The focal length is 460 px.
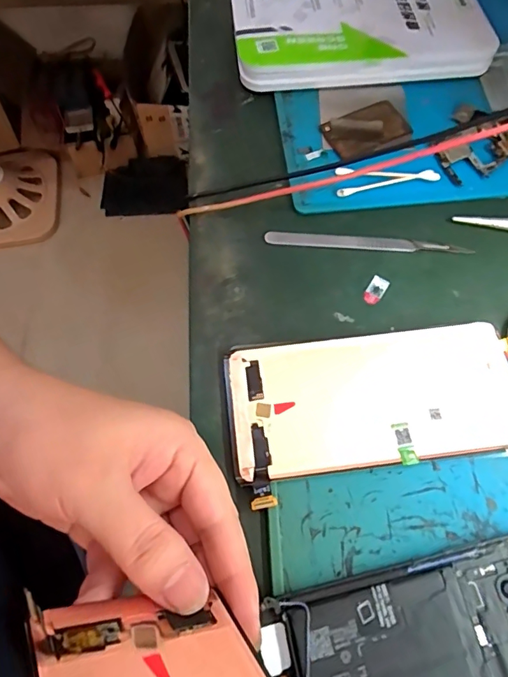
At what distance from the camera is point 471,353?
0.872 feet

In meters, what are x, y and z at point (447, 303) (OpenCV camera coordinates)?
(0.121, -0.023, 0.283)

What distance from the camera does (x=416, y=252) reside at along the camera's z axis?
0.971 feet

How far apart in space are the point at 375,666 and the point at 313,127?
0.322 metres

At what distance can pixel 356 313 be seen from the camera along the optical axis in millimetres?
282

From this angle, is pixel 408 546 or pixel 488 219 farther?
pixel 488 219

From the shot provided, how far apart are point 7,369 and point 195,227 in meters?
0.149

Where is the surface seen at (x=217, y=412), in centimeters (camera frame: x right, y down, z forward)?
(-2.0, 4.0, 25.7)

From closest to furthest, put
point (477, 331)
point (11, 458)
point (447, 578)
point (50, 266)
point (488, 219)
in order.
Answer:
point (11, 458)
point (447, 578)
point (477, 331)
point (488, 219)
point (50, 266)

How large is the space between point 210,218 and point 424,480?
206 mm

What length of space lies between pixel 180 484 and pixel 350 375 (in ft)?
0.369

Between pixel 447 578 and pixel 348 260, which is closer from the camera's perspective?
pixel 447 578

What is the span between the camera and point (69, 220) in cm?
119.8

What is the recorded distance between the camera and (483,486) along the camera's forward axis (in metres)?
0.243

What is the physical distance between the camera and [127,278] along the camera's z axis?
123.7cm

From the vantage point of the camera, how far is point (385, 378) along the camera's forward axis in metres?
0.261

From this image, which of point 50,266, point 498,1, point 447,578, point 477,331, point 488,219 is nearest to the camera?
point 447,578

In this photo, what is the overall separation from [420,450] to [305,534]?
74 millimetres

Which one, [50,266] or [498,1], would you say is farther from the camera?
[50,266]

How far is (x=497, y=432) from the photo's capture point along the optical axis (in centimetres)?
24.8

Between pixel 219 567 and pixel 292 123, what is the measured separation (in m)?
0.292

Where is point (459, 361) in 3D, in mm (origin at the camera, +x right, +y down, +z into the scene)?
(119, 13, 265)

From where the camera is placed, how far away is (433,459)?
24.7 centimetres
